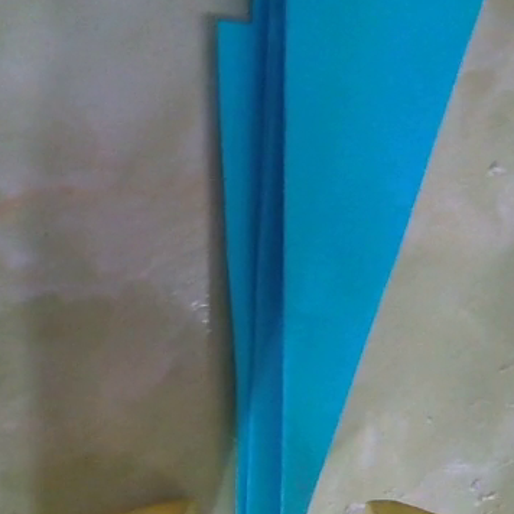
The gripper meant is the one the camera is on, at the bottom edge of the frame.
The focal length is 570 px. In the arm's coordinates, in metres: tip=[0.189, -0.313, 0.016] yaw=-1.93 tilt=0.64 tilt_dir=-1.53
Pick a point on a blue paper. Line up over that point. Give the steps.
Blue paper: pixel (335, 84)
Spot straight below the gripper: (268, 483)
Offset right in the image ~ 0.011 m
Offset up in the image ~ 0.065 m
Image right, in the arm's axes = (cos(yaw), sin(yaw)) = (cos(-1.93), sin(-1.93)) = (-0.352, -0.936)
Image up, in the arm's axes = (-sin(yaw), cos(yaw)) = (0.936, -0.352)
Move = offset right * image right + offset up * image up = 0.011 * (-0.352, -0.936) + 0.065 * (0.936, -0.352) = (0.057, -0.033) m
New position = tip + move = (0.189, -0.313) + (0.057, -0.033) = (0.246, -0.346) m
Length of the move = sqrt(0.057**2 + (-0.033)**2) = 0.066 m
Lined up to begin with (within 0.02 m)? 0.066 >= 0.02, so no
